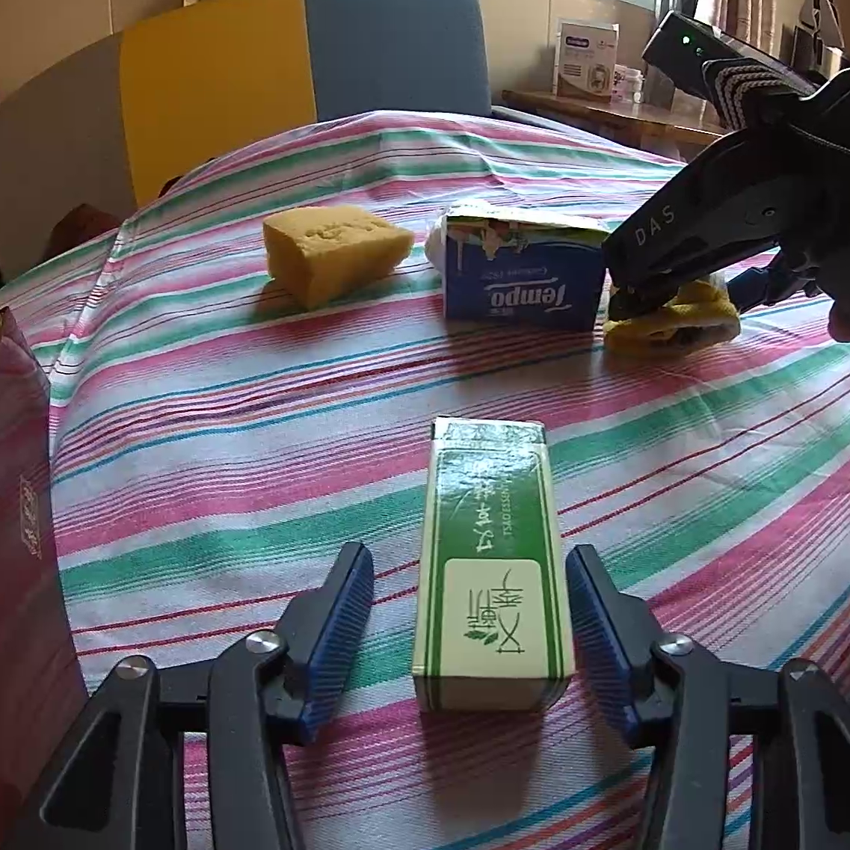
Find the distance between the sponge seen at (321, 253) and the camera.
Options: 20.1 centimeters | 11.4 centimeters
20.1 centimeters
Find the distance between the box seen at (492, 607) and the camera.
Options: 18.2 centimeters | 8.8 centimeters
8.8 centimeters
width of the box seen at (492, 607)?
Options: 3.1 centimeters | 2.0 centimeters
3.1 centimeters
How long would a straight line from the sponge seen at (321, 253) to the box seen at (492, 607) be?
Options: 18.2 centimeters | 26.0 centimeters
18.2 centimeters
